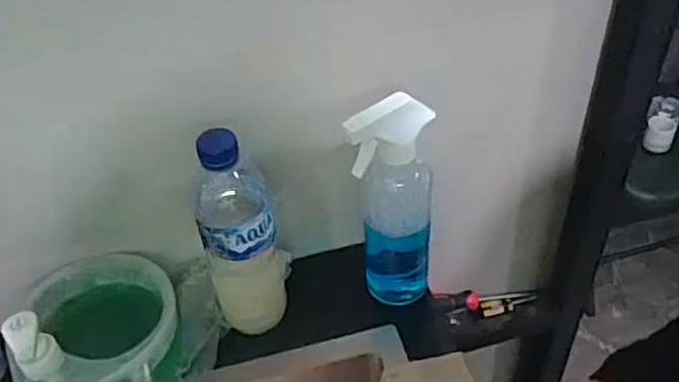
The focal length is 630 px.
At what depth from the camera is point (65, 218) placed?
0.602m

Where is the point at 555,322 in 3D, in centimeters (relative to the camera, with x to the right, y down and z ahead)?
(29.6, 18.1, 85.9)

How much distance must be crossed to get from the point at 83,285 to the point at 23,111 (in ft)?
0.566

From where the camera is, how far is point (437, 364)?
57.6 centimetres

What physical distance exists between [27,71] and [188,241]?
22.1cm

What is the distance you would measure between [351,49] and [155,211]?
249 mm

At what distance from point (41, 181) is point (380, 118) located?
12.85 inches

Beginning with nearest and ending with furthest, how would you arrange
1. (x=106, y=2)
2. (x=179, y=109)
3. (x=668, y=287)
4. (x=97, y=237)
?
(x=106, y=2) < (x=179, y=109) < (x=97, y=237) < (x=668, y=287)

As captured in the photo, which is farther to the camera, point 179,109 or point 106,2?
point 179,109

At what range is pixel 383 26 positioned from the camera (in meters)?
0.581

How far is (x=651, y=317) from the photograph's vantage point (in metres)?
1.810

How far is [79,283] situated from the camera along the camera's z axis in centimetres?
59.8

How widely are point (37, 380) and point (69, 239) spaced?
0.161 metres

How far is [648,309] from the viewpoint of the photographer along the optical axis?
5.943 feet

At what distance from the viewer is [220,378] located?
0.578 m

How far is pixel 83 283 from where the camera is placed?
23.58 inches

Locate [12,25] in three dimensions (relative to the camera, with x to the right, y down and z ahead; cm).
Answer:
(-24.9, -12.6, 47.8)

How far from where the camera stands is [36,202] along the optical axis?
1.930 feet

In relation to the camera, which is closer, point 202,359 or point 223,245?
point 223,245

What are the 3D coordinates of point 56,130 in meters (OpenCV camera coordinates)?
(-0.251, -0.053, 0.556)

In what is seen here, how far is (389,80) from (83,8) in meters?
0.293

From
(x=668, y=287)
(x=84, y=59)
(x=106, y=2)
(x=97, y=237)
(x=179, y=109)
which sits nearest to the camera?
(x=106, y=2)

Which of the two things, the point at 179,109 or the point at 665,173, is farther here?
the point at 665,173
